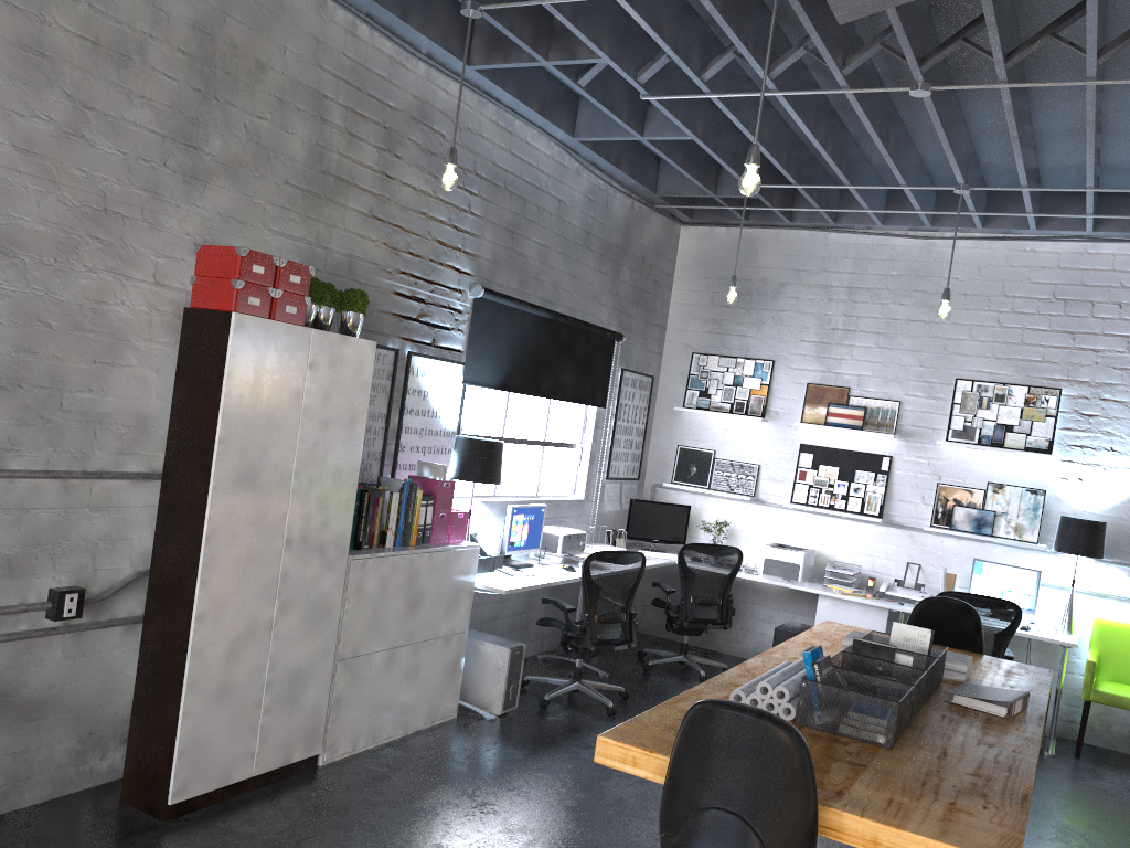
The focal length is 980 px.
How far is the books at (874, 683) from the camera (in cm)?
354.9
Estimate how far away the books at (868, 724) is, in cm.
325.0
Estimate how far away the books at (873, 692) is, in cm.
354.8
